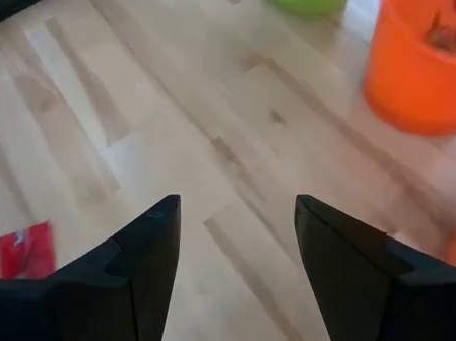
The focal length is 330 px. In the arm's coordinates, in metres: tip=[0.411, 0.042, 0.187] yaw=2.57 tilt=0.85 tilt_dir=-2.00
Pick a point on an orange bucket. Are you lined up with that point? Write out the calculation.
Orange bucket: at (454, 62)
Where the gripper would land if lowered straight down: (261, 283)
Gap right in the picture ≈ 0.138 m
Gap up in the picture ≈ 0.123 m
Picture right, in the arm's axes = (cos(yaw), sin(yaw)) = (cos(2.57), sin(2.57)) = (-0.841, 0.541)
Picture up, in the arm's axes = (-sin(yaw), cos(yaw)) = (-0.541, -0.841)
Move = gap right × picture right + gap up × picture up = 0.138 × (-0.841, 0.541) + 0.123 × (-0.541, -0.841) = (-0.183, -0.029) m
Target = tip + move = (0.411, 0.042) + (-0.183, -0.029) = (0.228, 0.013) m
Length of the move = √((-0.183)² + (-0.029)²) = 0.185 m
Lined up (within 0.02 m)? 0.185 ≥ 0.02, so no
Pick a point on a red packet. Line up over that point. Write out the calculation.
Red packet: at (25, 248)
Where the gripper would land if lowered straight down: (261, 283)
Gap right in the picture ≈ -0.222 m
Gap up in the picture ≈ 0.033 m
Picture right, in the arm's axes = (cos(yaw), sin(yaw)) = (cos(2.57), sin(2.57)) = (-0.841, 0.541)
Picture up, in the arm's axes = (-sin(yaw), cos(yaw)) = (-0.541, -0.841)
Move = gap right × picture right + gap up × picture up = -0.222 × (-0.841, 0.541) + 0.033 × (-0.541, -0.841) = (0.169, -0.148) m
Target = tip + move = (0.411, 0.042) + (0.169, -0.148) = (0.580, -0.106) m
Length of the move = √(0.169² + (-0.148)²) = 0.225 m
Already lined up (within 0.02 m)? 0.225 ≥ 0.02, so no
